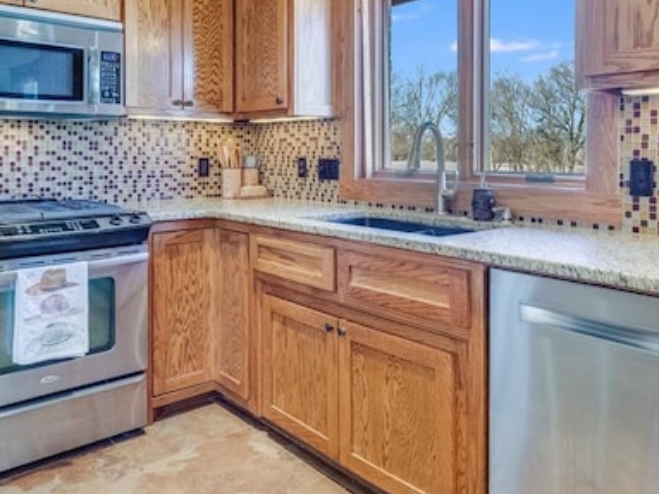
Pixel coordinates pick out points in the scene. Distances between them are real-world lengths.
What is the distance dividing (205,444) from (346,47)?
190 centimetres

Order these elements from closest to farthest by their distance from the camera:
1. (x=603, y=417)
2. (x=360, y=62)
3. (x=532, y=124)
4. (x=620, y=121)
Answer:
(x=603, y=417), (x=620, y=121), (x=532, y=124), (x=360, y=62)

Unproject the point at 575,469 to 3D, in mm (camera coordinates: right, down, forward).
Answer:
(598, 536, 1512)

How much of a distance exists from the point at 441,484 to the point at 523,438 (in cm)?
35

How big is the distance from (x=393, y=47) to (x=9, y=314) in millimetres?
1999

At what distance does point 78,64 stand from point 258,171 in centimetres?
120

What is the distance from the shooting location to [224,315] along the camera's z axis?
278 cm

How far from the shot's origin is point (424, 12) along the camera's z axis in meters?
2.67

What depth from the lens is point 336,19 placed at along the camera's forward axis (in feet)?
9.39

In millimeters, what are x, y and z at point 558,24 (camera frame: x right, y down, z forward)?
(857, -833, 2197)

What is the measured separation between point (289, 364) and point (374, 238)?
2.41 ft

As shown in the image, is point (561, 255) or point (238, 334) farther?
point (238, 334)

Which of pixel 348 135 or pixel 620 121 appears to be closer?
pixel 620 121

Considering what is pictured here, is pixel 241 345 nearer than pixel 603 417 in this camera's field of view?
No

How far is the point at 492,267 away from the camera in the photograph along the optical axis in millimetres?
1645

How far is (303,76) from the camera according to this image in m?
2.80

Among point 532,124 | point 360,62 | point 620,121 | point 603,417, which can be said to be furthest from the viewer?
point 360,62

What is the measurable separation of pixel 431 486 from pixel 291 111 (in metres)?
1.72

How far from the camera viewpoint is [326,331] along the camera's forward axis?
220 centimetres

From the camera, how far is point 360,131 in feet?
9.47

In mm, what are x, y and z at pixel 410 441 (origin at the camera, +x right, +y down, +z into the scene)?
(252, 600, 1926)

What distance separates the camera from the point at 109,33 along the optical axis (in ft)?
8.58

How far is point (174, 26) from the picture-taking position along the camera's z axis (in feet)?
9.45
